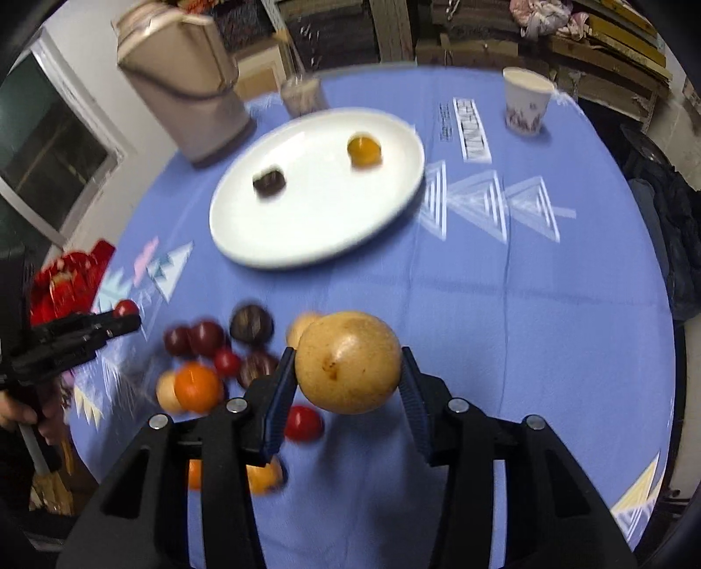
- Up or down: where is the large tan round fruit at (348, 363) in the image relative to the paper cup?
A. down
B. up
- A
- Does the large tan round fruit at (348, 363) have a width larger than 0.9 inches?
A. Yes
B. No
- A
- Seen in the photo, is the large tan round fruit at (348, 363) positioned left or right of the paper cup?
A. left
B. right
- A
